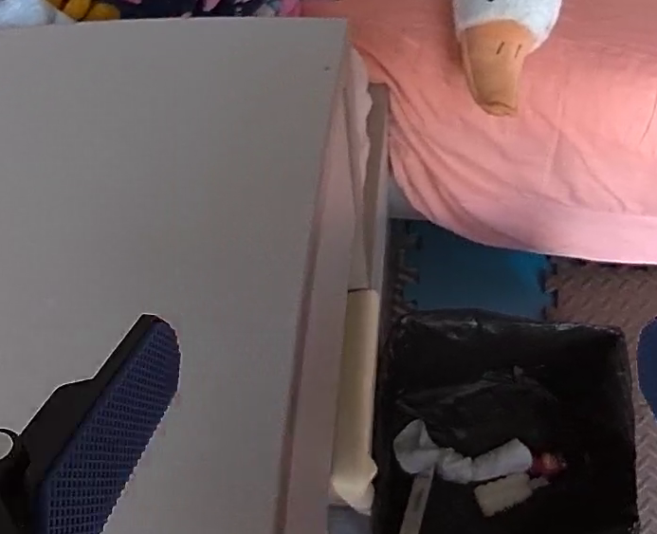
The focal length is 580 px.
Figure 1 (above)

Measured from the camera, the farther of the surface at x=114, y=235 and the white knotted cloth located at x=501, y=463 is the white knotted cloth located at x=501, y=463.
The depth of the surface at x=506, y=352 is 81.7 cm.
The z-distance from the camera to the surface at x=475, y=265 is 104.2 cm.
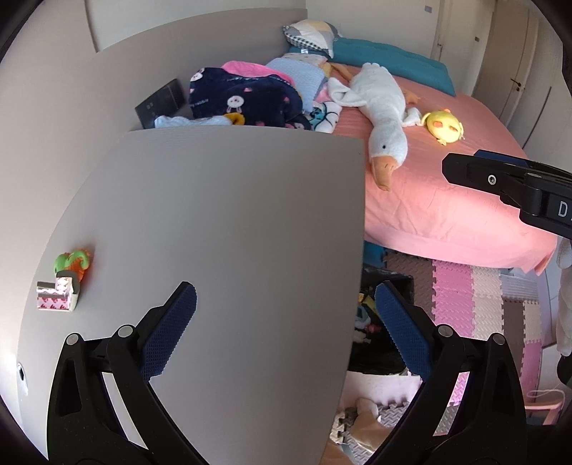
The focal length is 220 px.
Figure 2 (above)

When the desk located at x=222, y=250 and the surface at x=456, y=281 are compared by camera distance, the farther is the surface at x=456, y=281.
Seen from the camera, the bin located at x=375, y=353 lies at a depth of 69.0 cm.
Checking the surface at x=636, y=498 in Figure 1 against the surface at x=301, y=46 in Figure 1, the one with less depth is the surface at x=301, y=46 in Figure 1.
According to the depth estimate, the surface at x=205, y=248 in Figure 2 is 21.2 cm from the camera.
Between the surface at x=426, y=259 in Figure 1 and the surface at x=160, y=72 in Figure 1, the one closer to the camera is the surface at x=160, y=72 in Figure 1.
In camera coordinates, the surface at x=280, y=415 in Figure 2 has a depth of 12.8 cm.
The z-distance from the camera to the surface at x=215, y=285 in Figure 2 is 19.1 cm.
